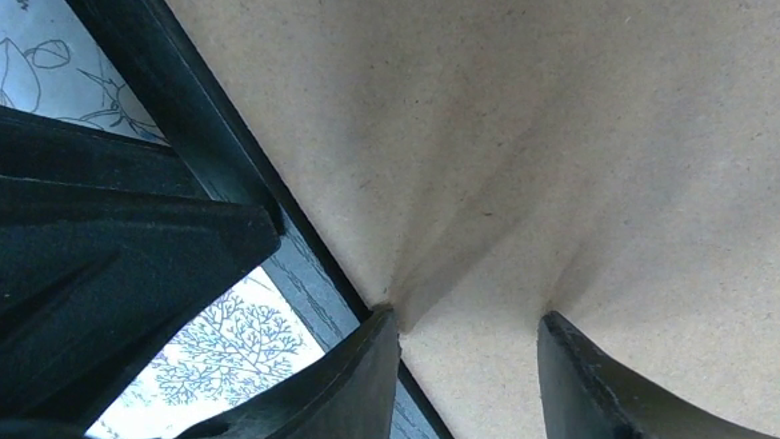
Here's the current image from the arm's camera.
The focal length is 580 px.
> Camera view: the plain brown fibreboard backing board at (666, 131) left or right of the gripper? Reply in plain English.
Right!
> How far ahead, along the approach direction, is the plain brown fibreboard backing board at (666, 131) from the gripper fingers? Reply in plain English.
The plain brown fibreboard backing board at (666, 131): 1.7 centimeters.
